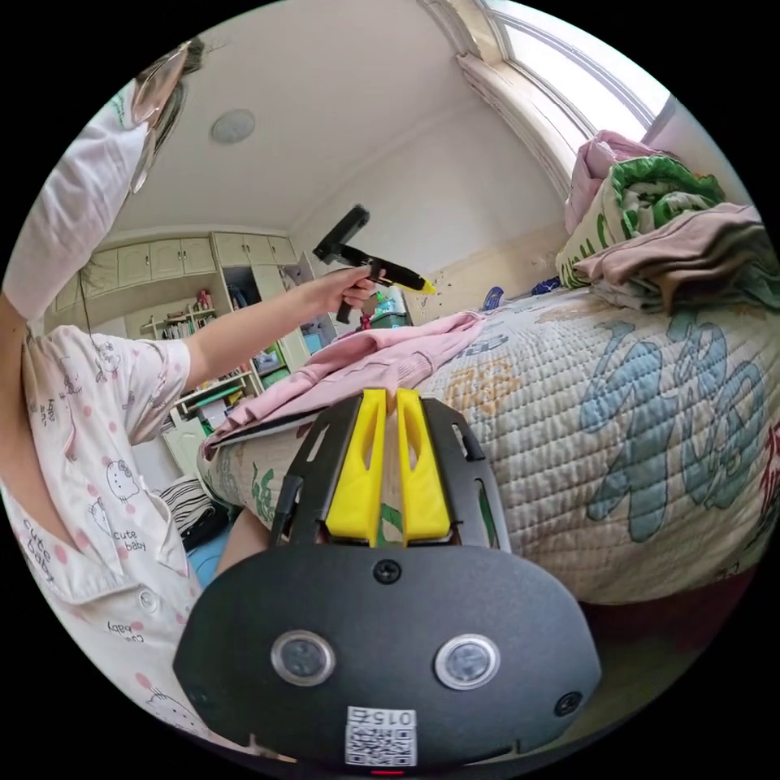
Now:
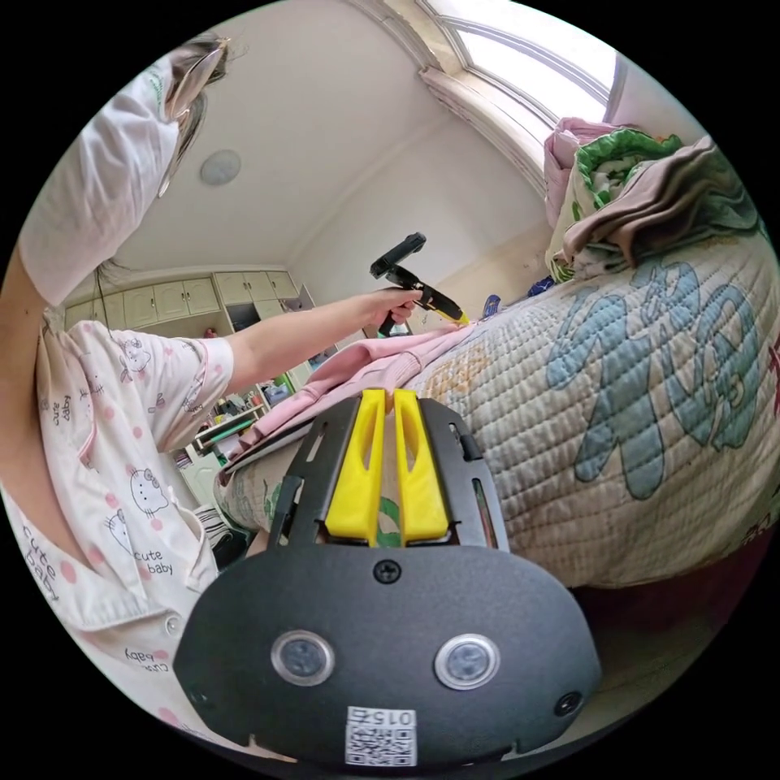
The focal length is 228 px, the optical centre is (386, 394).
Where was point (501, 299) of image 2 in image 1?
[504, 292]
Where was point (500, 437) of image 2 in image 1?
[526, 471]
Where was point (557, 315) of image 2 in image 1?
[593, 349]
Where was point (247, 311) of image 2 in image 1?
[244, 275]
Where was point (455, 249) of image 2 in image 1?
[465, 236]
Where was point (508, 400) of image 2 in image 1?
[538, 433]
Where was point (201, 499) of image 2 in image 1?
[183, 467]
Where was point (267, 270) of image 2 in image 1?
[268, 235]
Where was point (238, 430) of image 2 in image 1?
[224, 396]
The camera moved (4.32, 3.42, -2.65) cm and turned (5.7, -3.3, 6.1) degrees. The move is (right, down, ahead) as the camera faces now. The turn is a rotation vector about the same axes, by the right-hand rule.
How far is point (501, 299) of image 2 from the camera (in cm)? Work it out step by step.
Match in image 1: (504, 292)
Lens distortion: too large to triangulate
Depth by eye ≈ 270.0 cm
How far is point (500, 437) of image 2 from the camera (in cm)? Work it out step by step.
Match in image 1: (526, 471)
Lens distortion: too large to triangulate
Depth by eye ≈ 19.7 cm
